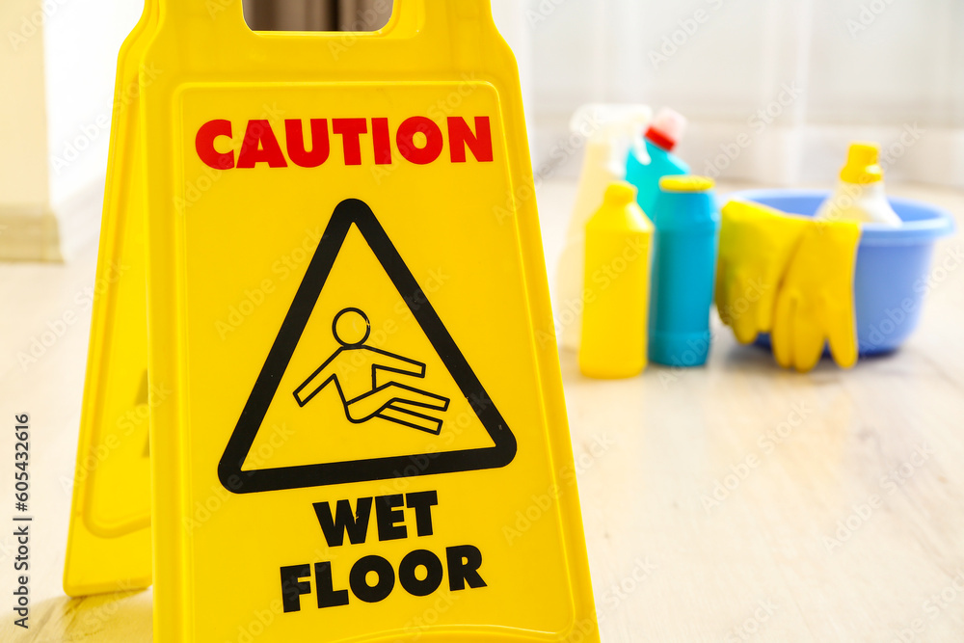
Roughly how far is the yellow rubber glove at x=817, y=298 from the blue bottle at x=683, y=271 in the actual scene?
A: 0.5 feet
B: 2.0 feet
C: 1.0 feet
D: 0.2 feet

A

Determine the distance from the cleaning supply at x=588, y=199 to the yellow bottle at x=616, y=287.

0.5 feet

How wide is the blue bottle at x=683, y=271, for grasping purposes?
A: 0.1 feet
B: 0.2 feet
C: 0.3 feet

B

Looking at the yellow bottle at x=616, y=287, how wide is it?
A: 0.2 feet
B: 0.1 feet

A

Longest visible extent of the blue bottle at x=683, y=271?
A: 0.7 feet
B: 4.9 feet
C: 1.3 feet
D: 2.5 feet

A

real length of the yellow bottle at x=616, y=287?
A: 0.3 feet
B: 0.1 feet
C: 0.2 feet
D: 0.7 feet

D

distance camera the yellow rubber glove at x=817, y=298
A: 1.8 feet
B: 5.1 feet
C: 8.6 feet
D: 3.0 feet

B

